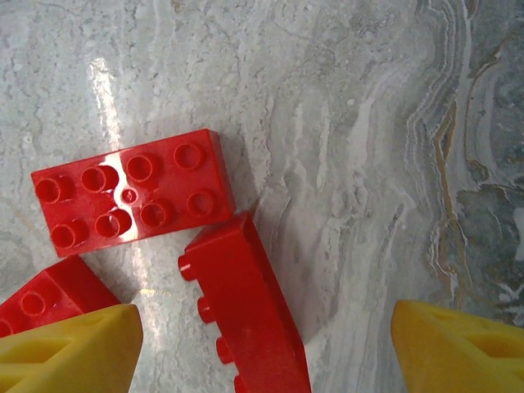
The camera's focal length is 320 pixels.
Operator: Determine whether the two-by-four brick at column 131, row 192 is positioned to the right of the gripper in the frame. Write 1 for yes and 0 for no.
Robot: 0
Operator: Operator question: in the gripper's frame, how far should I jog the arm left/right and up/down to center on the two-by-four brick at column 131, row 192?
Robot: left 4.6 centimeters, up 2.7 centimeters
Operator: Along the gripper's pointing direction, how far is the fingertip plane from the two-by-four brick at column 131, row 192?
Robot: around 2.9 centimeters
